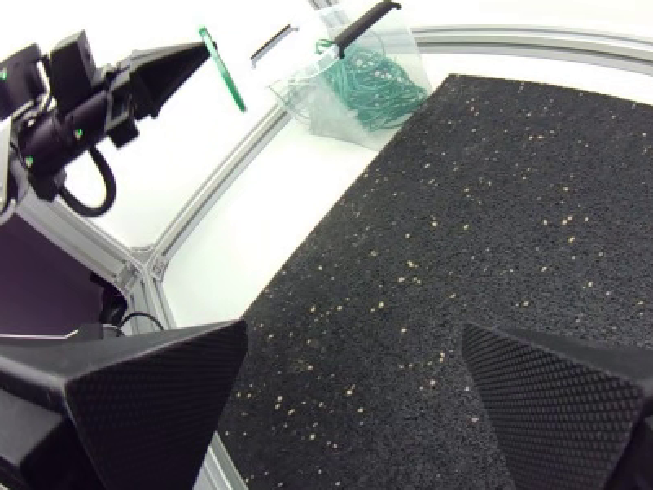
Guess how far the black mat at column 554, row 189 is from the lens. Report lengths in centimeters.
The camera sees the black mat at column 554, row 189 at a depth of 30.4cm.
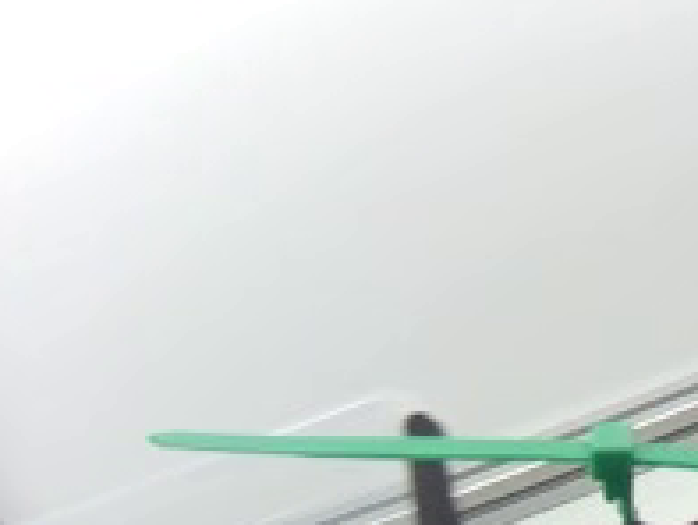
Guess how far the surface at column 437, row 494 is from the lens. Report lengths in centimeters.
The camera sees the surface at column 437, row 494 at a depth of 28.9cm.
